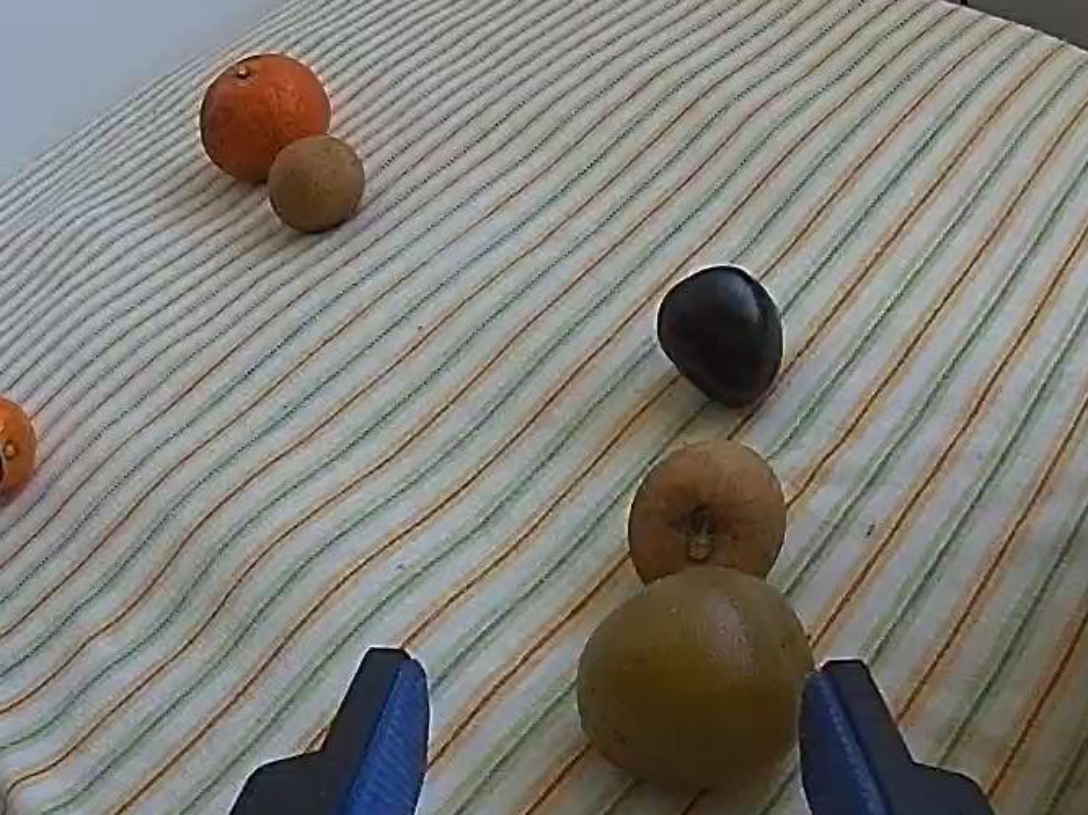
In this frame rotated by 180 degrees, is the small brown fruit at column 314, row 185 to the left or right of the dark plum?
right
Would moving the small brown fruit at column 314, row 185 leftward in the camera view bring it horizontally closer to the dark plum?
no
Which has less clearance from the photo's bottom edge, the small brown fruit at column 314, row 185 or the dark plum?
the dark plum
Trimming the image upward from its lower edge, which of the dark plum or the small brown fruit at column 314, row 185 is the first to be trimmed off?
the dark plum
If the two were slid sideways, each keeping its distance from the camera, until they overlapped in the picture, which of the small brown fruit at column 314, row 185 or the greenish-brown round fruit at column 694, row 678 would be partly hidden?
the small brown fruit
